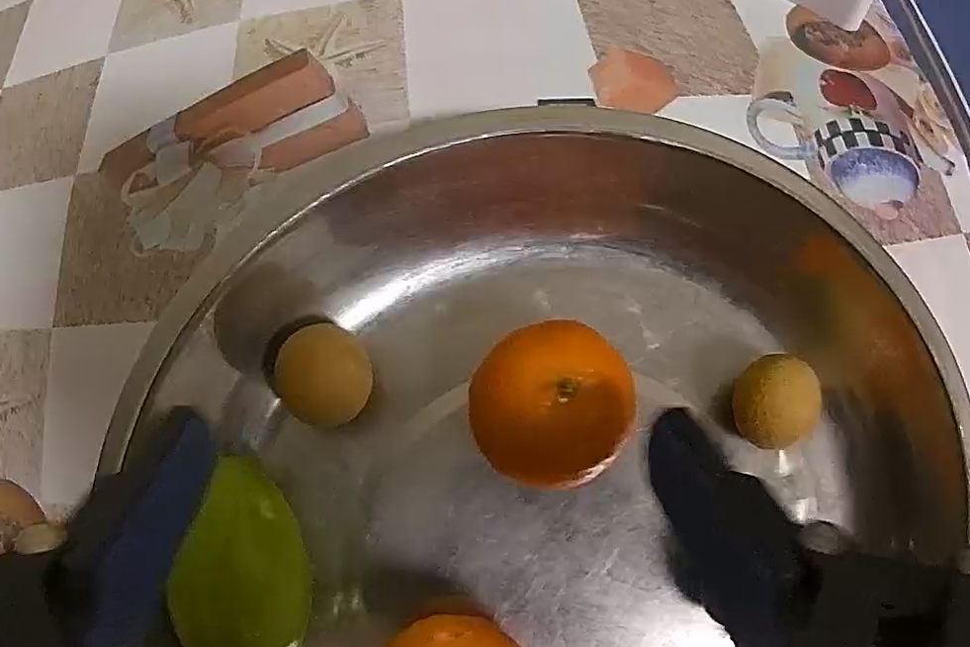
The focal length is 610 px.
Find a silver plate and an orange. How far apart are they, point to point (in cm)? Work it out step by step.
Silver plate: pixel (441, 236), depth ≈ 17.0 cm
Orange: pixel (552, 402), depth ≈ 12.7 cm
Offset across the image ≈ 4.3 cm
Depth offset = 17.0 - 12.7 = 4.3 cm
Straight-line distance = sqrt(offset across the image^2 + depth offset^2) = sqrt(4.3^2 + 4.3^2) = 6.1 cm
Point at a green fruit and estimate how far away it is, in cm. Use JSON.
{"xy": [238, 594], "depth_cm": 12.0}
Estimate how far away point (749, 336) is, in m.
0.156
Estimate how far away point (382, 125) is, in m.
0.199
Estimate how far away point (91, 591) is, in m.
0.062
